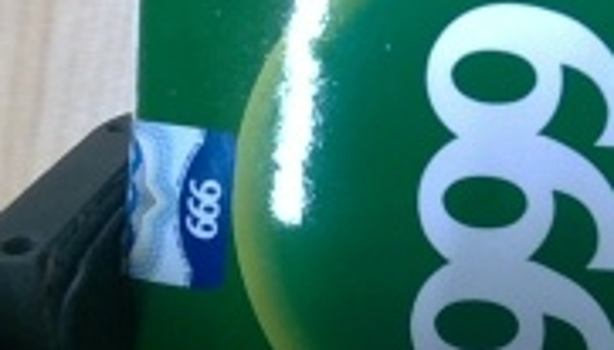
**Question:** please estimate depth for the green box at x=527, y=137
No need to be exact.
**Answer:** The camera is 7 centimetres from the green box at x=527, y=137.

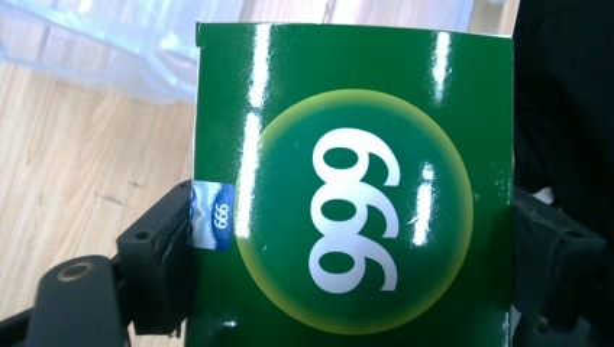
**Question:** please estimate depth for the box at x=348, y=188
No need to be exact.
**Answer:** The camera is 7 centimetres from the box at x=348, y=188.

